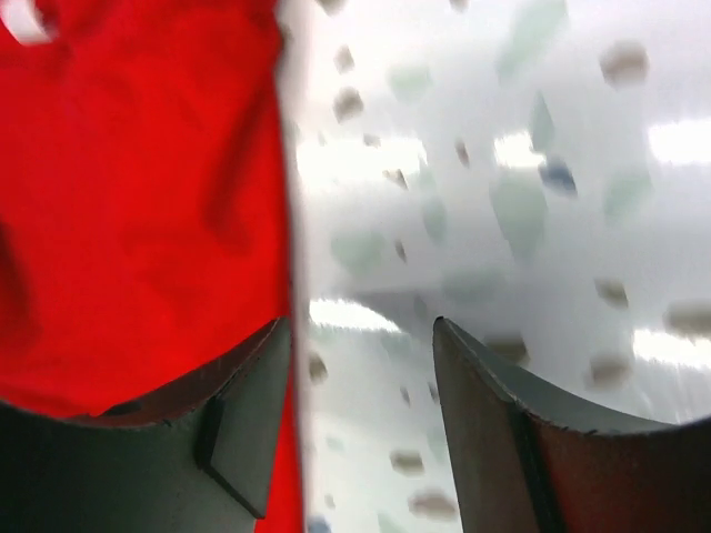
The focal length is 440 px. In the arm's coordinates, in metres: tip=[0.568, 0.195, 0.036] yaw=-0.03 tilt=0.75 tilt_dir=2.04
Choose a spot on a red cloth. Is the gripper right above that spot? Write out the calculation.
Red cloth: at (144, 233)
Spot straight below the gripper: (378, 312)
Offset right in the picture ≈ -0.112 m
Offset up in the picture ≈ 0.024 m
Picture right, in the arm's axes = (cos(yaw), sin(yaw)) = (cos(-0.03), sin(-0.03)) = (1.000, -0.030)
Picture up, in the arm's axes = (-sin(yaw), cos(yaw)) = (0.030, 1.000)
Move = offset right × picture right + offset up × picture up = -0.112 × (1.000, -0.030) + 0.024 × (0.030, 1.000) = (-0.111, 0.027) m
Goal = tip + move = (0.568, 0.195) + (-0.111, 0.027) = (0.457, 0.222) m
Distance to move = √((-0.111)² + 0.027²) = 0.114 m
Lined up (within 0.02 m)? 0.114 ≥ 0.02, so no
